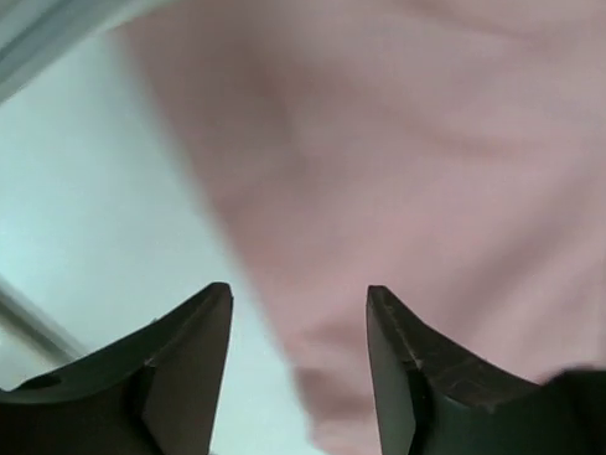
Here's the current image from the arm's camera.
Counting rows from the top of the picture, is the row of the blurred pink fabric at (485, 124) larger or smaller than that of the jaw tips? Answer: Smaller
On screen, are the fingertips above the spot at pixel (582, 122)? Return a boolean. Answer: False
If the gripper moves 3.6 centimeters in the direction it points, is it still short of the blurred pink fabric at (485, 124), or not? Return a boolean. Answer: True
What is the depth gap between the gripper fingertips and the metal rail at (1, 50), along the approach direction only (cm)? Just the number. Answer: 11.3
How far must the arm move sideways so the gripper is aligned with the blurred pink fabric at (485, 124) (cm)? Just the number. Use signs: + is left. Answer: -7.7
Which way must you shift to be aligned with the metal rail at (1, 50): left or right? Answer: left
